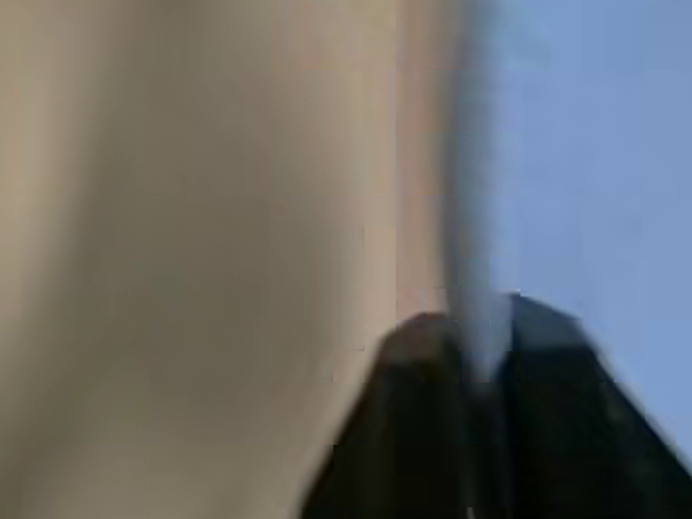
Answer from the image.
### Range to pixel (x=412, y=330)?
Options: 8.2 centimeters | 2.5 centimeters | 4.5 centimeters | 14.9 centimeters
8.2 centimeters

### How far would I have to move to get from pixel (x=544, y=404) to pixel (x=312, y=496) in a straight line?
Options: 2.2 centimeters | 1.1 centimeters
2.2 centimeters

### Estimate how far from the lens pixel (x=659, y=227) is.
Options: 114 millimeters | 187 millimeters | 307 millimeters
114 millimeters

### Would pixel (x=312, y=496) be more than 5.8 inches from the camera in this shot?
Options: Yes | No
No

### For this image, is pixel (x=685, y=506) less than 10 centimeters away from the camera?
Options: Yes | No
Yes

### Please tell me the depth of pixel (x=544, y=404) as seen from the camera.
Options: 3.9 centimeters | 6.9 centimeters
6.9 centimeters

